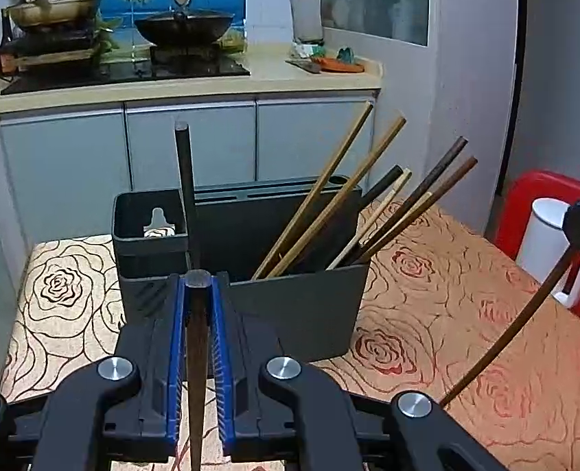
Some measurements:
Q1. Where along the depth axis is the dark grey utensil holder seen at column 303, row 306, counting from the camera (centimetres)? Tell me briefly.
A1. 36.2 cm from the camera.

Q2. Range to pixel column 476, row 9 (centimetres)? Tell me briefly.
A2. 90.7 cm or so.

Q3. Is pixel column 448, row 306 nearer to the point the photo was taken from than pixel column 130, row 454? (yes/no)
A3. No.

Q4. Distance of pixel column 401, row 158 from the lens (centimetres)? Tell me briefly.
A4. 118.4 cm or so.

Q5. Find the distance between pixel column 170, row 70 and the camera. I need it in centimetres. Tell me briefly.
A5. 115.7 cm, roughly.

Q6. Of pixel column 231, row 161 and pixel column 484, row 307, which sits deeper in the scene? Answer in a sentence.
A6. The more distant is pixel column 231, row 161.

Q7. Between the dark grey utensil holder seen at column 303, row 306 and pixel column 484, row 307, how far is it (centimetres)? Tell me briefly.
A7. Looks like 26.9 cm.

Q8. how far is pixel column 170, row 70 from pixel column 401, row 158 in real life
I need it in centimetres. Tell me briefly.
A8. ~72.8 cm

